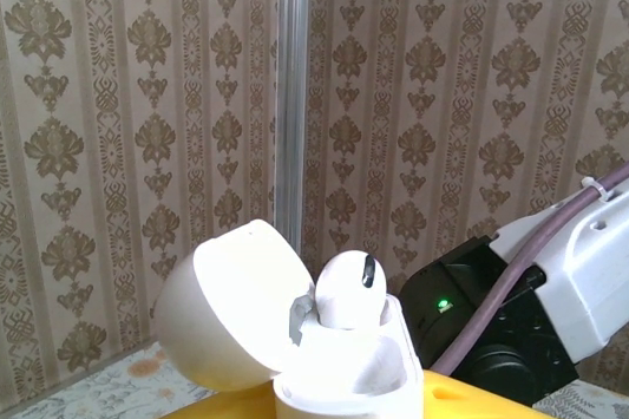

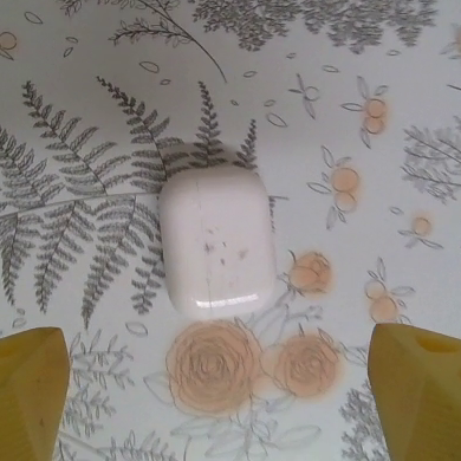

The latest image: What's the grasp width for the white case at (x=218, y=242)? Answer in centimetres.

Around 4.3cm

